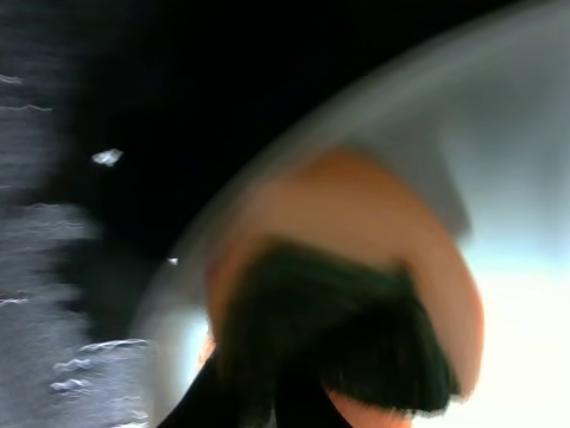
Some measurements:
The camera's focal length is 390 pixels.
The sponge at (x=350, y=214) appears at a camera distance of 82 mm.
Taking depth into account, the plate at (x=539, y=155) and the sponge at (x=350, y=214) are 41 mm apart.
Along the camera's viewing axis, the plate at (x=539, y=155) is 84 mm out.
Between the point at (x=50, y=46) and the point at (x=102, y=318), the lens is nearest to the point at (x=50, y=46).
Seen from the camera, the point at (x=162, y=291) lies at a depth of 88 mm.
Taking depth into account, the point at (x=162, y=291) and the point at (x=561, y=38) are 94 mm apart.
